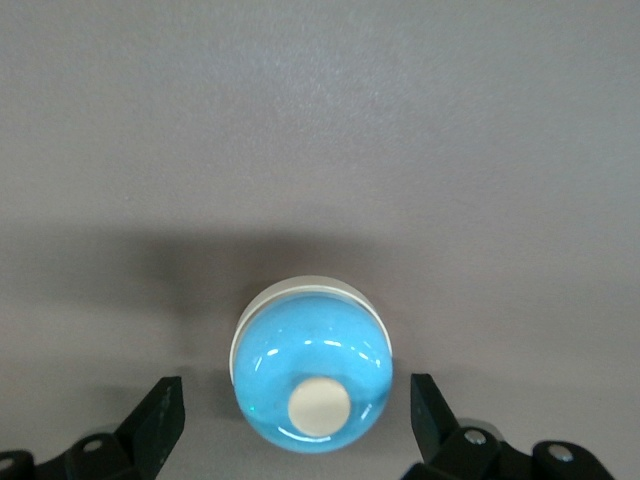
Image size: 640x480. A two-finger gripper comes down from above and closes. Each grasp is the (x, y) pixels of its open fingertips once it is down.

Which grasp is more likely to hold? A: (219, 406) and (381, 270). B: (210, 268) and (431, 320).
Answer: A

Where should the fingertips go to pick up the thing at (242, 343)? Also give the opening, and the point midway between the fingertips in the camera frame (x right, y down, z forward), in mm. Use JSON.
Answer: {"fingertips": [[209, 360], [413, 338]], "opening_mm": 77, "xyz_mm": [-3, 41, 146]}

